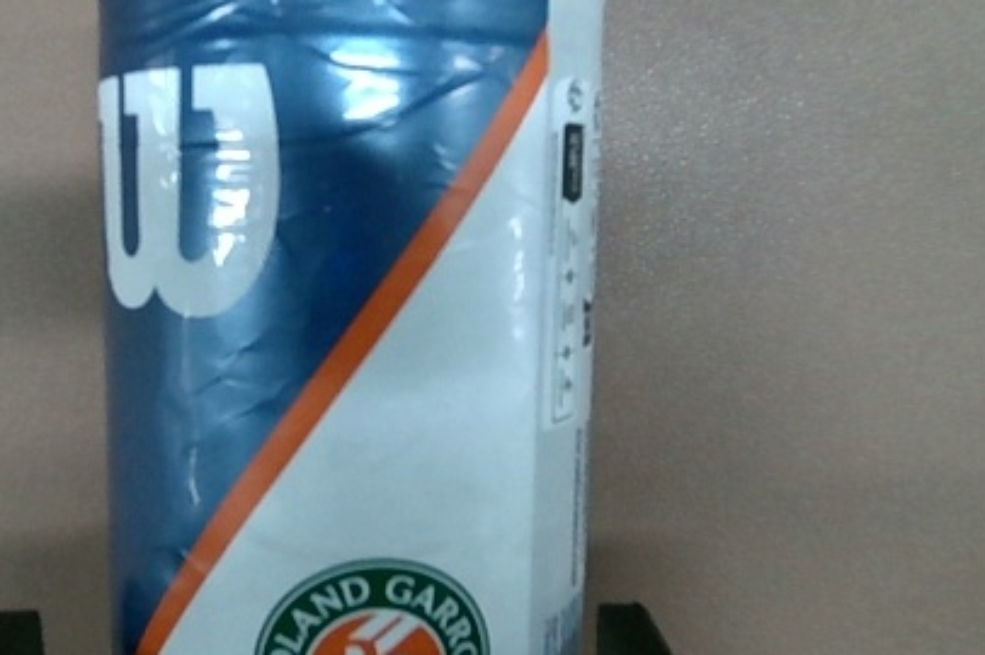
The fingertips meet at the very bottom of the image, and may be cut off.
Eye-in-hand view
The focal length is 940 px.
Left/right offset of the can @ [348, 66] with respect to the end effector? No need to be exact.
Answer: Right 6 mm
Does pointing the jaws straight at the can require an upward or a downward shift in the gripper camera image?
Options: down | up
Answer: up
